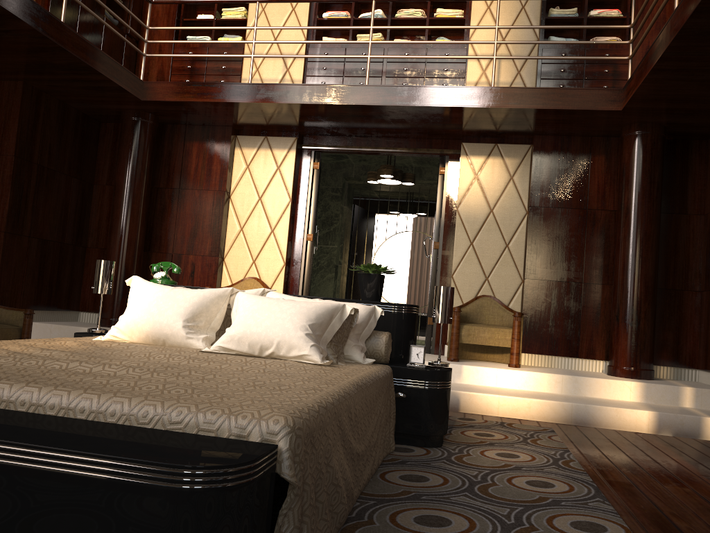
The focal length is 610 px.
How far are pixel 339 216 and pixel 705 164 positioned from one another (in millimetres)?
3751

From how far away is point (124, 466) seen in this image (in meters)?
1.04

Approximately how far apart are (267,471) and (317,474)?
279mm

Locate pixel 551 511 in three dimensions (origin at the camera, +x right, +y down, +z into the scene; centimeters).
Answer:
(65, 80, 202)

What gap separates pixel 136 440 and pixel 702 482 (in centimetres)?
248

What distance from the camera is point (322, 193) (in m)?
7.24

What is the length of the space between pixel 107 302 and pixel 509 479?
13.4ft

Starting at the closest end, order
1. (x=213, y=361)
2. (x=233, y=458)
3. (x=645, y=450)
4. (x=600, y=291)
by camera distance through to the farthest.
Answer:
1. (x=233, y=458)
2. (x=213, y=361)
3. (x=645, y=450)
4. (x=600, y=291)

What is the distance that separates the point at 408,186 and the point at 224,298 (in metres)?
4.81

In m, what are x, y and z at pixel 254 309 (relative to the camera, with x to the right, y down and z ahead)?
(-0.42, 0.18, 2.53)

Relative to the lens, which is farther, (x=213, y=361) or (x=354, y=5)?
(x=354, y=5)

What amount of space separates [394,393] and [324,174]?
4.80 meters

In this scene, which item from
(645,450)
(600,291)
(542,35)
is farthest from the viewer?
(542,35)

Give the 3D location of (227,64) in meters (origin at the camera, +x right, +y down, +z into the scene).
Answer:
(-1.22, -1.94, 5.92)

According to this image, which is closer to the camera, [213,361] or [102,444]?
[102,444]

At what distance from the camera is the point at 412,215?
734cm

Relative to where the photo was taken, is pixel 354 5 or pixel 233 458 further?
pixel 354 5

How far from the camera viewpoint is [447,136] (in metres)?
5.44

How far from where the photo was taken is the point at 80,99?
17.3ft

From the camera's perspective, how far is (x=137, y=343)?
2600 millimetres

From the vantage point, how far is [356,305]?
2.92 meters

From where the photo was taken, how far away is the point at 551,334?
502 centimetres

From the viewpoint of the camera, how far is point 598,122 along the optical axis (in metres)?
4.74
